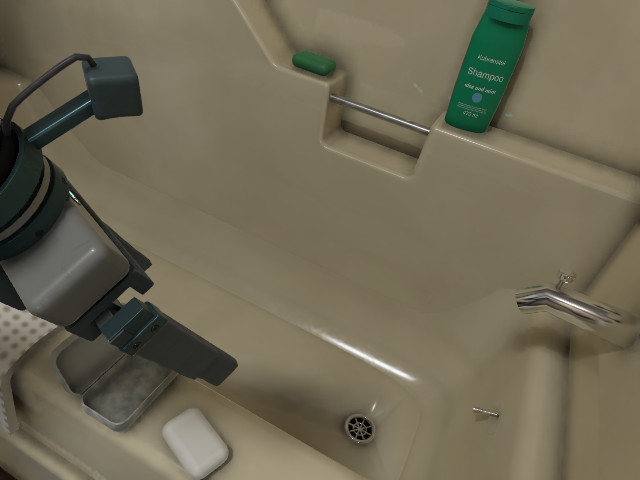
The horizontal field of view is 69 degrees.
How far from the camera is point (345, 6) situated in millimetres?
882

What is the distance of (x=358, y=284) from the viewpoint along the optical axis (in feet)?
3.641

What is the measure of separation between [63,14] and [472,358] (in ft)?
4.022

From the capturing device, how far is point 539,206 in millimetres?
819

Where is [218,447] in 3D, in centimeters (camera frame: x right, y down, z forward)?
(-12.1, 24.7, 55.4)

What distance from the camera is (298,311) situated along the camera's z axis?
119.7 centimetres

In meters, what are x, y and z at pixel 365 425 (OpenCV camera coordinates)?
(0.100, 0.409, 1.026)

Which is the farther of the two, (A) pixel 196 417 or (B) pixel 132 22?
(B) pixel 132 22

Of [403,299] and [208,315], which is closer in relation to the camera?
[403,299]

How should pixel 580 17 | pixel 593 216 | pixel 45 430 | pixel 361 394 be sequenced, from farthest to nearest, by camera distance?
pixel 361 394, pixel 593 216, pixel 580 17, pixel 45 430

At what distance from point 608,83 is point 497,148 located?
0.195m

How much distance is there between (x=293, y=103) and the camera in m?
0.933

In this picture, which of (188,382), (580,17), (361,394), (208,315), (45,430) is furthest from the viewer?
(208,315)

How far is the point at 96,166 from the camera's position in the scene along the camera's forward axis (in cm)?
132.4

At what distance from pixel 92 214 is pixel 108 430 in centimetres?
40.3

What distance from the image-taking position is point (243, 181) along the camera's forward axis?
3.618 feet

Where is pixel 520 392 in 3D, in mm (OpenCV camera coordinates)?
(323, 246, 751)

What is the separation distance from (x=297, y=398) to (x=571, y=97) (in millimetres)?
795

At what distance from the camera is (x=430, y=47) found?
0.852m

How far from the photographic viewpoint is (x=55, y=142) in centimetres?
132.4

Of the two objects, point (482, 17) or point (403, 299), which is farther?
point (403, 299)

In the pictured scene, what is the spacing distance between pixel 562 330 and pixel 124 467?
0.746 meters

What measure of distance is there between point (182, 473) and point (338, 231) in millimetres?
616
